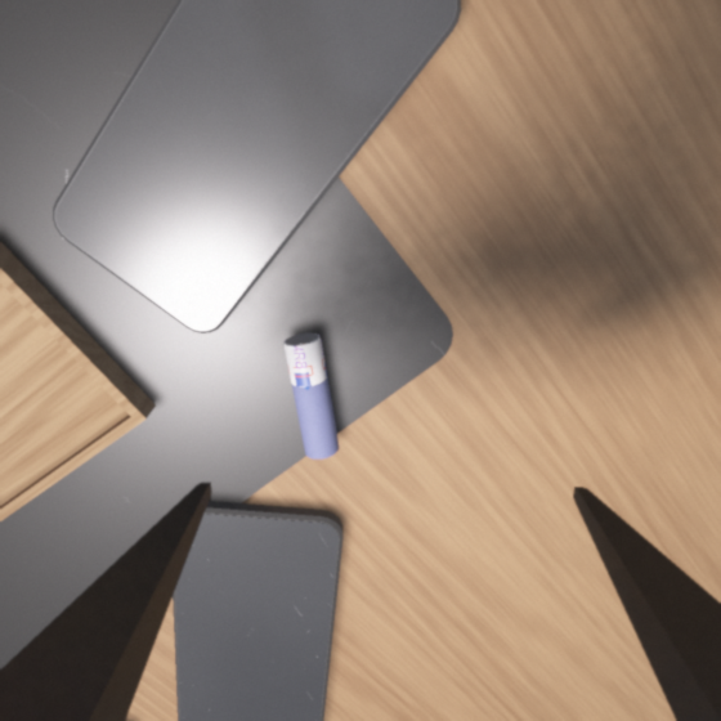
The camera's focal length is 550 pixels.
1. Would you say pixel [600, 688] is behind the battery near [312, 394], depth-wise, from the camera's view?
(A) Yes
(B) No
A
2. What distance is the phone near [238, 139] from the camera at?
(A) 0.085 m
(B) 0.184 m
B
3. Does pixel [524, 352] lie beyond 0.3 m of the camera?
(A) No
(B) Yes
A
4. What's the range from the camera to pixel [180, 385]?
(A) 2.114 m
(B) 0.477 m
(C) 1.004 m
(D) 0.226 m
D
5. So how far away from us is pixel [130, 22] in this picture?
(A) 0.178 m
(B) 0.543 m
(C) 0.311 m
A
6. Which one's further back, pixel [345, 52] or pixel [292, 545]?
(A) pixel [292, 545]
(B) pixel [345, 52]
A
7. What's the camera's distance to pixel [13, 36]?
(A) 0.073 m
(B) 0.115 m
(C) 0.179 m
C
